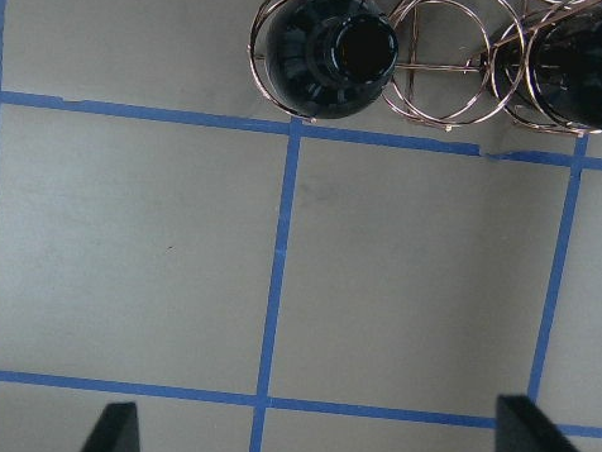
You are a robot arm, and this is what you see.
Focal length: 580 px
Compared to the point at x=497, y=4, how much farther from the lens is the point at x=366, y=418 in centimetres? Around 7.2 centimetres deeper.
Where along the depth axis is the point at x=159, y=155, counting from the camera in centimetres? The camera is 47.0 centimetres from the point at x=159, y=155.
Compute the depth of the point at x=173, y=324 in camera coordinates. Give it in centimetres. About 50.2 centimetres from the camera.
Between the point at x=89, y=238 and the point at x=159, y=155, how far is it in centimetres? Close to 9.3 centimetres.
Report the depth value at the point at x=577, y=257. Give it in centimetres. It's about 50.9 centimetres away.
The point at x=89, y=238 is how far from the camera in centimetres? It's about 48.2 centimetres away.
